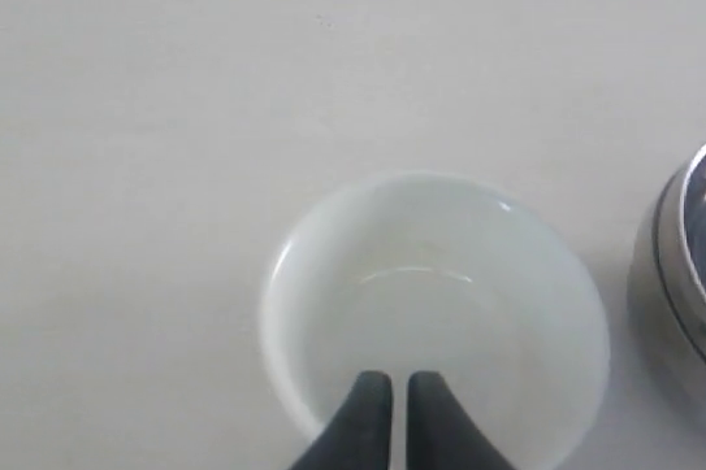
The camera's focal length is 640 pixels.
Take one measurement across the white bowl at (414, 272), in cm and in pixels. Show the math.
Actual size ≈ 12.6 cm
Edges: (263, 348), (603, 312)
Size in the image = √((603 - 263)² + (348 - 312)²) = 342 px
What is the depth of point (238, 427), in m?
0.25
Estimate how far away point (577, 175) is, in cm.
34.2
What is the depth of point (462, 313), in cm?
28.0
